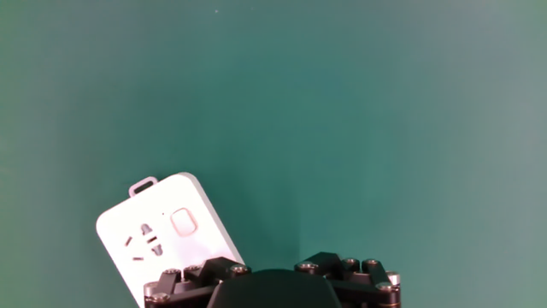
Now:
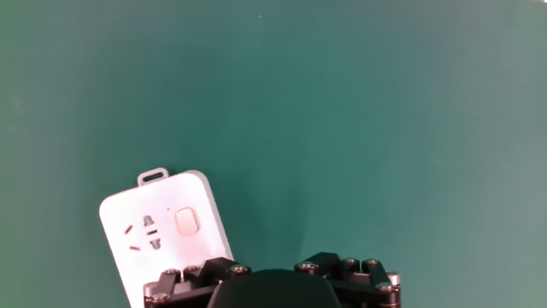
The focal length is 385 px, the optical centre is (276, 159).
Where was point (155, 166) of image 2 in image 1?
[145, 175]
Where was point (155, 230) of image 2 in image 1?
[155, 237]
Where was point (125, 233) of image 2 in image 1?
[125, 245]
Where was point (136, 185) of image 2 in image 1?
[128, 196]
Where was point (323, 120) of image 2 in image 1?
[300, 101]
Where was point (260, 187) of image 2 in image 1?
[251, 178]
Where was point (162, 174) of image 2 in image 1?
[152, 183]
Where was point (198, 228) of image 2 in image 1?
[196, 228]
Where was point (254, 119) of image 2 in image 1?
[233, 112]
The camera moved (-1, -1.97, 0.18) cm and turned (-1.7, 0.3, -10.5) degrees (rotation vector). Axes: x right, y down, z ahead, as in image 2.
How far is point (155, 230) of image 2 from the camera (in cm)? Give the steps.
In image 1: (155, 237)
Lens distortion: small
Without the rotation = (155, 237) rotated by (1.7, -0.3, 10.5) degrees = (142, 202)
Shift in y = 202 - 230 = -28 px
Pixels from centre = 202 - 159 = 43 px
Depth = (focal length * move down - pixels from centre * move ahead) / shift = (385 * (-1.97) - 43 * 0.18) / (-28) = (-758.45 - 7.74) / (-28) = -766.19 / (-28) = 27.4 cm
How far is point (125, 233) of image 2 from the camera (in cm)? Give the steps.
In image 1: (125, 245)
Lens distortion: small
Without the rotation = (125, 245) rotated by (1.7, -0.3, 10.5) degrees = (111, 204)
Shift in y = 204 - 233 = -29 px
Pixels from centre = 204 - 159 = 45 px
Depth = (focal length * move down - pixels from centre * move ahead) / shift = (385 * (-1.97) - 45 * 0.18) / (-29) = (-758.45 - 8.1) / (-29) = -766.55 / (-29) = 26.4 cm
